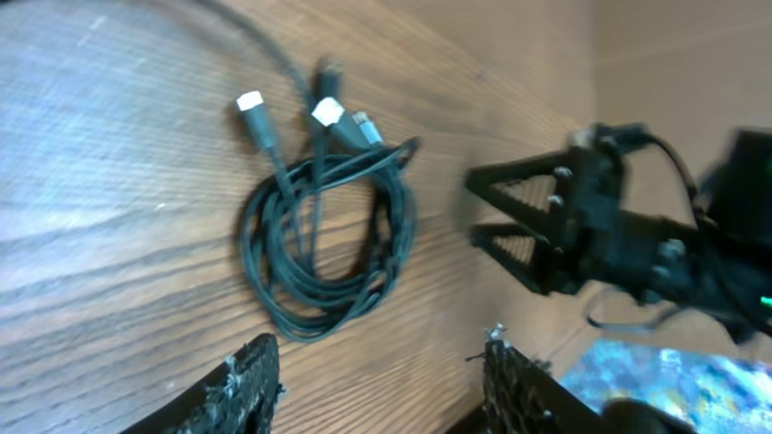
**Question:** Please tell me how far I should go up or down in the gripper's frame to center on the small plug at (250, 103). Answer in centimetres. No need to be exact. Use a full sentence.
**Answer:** The TCP, moving up or down in the gripper's frame to center on the small plug at (250, 103), needs to go 4 cm up.

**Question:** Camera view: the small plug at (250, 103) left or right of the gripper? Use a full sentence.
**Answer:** To bring the tool in line with the small plug at (250, 103), nudge it left.

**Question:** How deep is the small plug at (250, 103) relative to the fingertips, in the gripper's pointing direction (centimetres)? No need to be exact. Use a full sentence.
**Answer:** Only counting the approach direction, the small plug at (250, 103) is forward of the fingertip plane by 14 cm.

